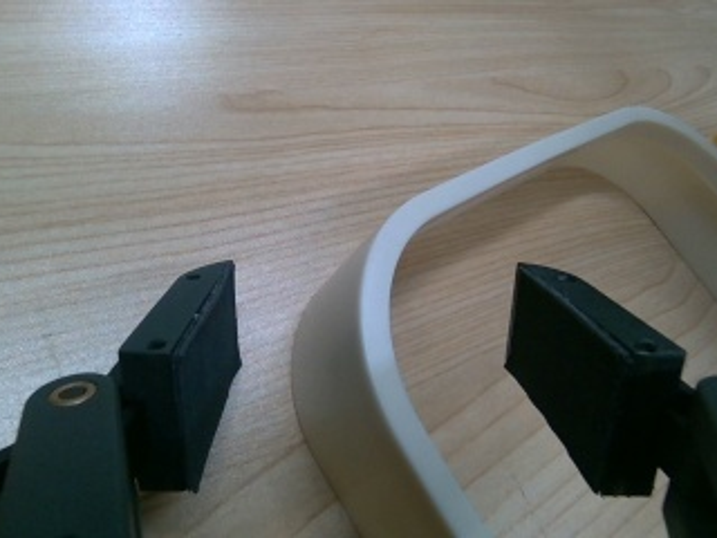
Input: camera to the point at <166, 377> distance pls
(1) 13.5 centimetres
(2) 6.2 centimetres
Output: 2
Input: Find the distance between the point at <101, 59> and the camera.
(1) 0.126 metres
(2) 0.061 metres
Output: 1
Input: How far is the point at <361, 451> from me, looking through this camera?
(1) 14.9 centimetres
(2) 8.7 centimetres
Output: 2
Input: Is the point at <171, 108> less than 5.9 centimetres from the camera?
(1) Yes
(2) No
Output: 2
